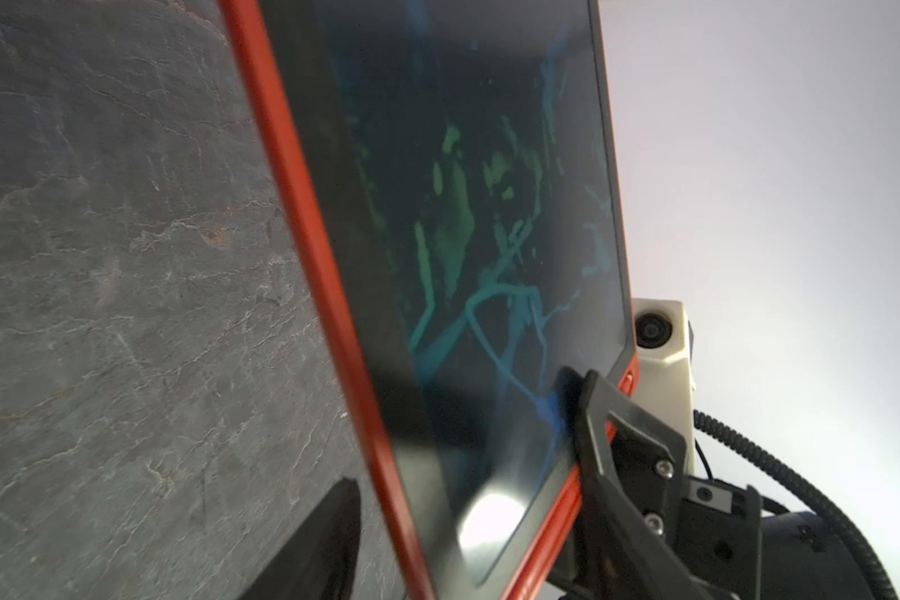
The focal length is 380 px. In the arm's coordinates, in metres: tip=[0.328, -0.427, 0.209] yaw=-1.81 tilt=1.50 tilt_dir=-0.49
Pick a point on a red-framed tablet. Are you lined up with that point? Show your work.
Red-framed tablet: at (423, 70)
Going straight down, the gripper lands at: (463, 499)
Offset right in the picture ≈ -0.080 m
Offset up in the picture ≈ 0.042 m
Picture right, in the arm's axes = (cos(yaw), sin(yaw)) = (cos(-1.81), sin(-1.81)) = (-0.237, -0.972)
Picture up, in the arm's axes = (-sin(yaw), cos(yaw)) = (0.972, -0.237)
Move = offset right · picture right + offset up · picture up = -0.080 · (-0.237, -0.972) + 0.042 · (0.972, -0.237) = (0.060, 0.068) m
Goal = tip + move = (0.328, -0.427) + (0.060, 0.068) = (0.388, -0.359) m
Length of the move = √(0.060² + 0.068²) = 0.091 m
Lined up (within 0.02 m)? 0.091 ≥ 0.02, so no
